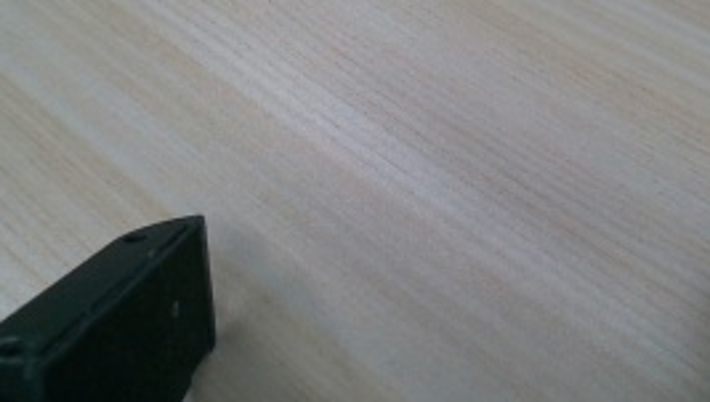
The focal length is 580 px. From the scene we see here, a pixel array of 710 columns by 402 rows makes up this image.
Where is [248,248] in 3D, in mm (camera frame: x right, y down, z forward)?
(-19, 9, 107)

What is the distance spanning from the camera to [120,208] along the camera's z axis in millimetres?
114

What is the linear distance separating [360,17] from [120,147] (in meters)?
0.057

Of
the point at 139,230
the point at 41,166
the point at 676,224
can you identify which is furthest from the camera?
the point at 41,166

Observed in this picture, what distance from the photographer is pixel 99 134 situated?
0.122 m

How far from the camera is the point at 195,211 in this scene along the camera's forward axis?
11.2 cm

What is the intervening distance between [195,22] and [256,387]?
81 millimetres

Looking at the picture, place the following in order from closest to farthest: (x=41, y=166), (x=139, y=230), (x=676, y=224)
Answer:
(x=139, y=230) < (x=676, y=224) < (x=41, y=166)

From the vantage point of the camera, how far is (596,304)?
95 millimetres

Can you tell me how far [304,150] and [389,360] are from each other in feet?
0.144

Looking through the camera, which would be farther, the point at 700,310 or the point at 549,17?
the point at 549,17

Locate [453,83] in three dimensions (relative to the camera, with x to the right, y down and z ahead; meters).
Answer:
(0.021, -0.024, 0.119)

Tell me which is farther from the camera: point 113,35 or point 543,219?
point 113,35

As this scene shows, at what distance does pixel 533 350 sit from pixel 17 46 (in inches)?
4.94

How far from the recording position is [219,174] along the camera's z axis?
115mm

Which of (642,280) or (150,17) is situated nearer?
(642,280)

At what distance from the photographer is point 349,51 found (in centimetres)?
12.5

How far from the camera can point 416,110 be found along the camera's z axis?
0.117 metres

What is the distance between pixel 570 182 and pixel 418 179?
2.9 centimetres

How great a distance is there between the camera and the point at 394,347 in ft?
0.315

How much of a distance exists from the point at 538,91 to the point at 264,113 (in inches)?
2.21

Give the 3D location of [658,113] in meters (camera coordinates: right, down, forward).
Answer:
(0.061, -0.018, 0.110)

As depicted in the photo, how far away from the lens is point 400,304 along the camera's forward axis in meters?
0.099
